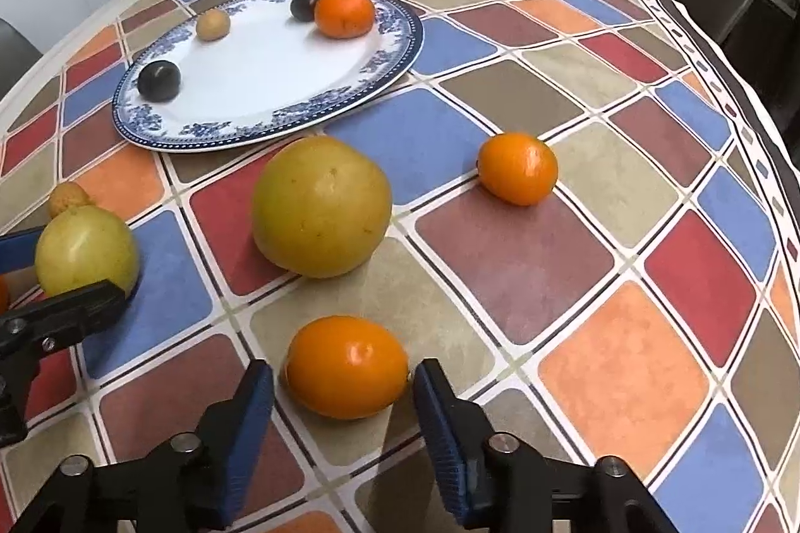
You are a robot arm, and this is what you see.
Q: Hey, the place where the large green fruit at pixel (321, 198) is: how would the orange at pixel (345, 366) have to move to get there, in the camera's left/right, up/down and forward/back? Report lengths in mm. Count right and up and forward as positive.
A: (-7, +49, +11)
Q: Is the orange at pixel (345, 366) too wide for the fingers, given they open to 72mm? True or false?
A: False.
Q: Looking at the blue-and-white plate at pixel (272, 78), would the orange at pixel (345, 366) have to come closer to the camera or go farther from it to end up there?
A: farther
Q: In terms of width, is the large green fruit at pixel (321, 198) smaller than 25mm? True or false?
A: False.
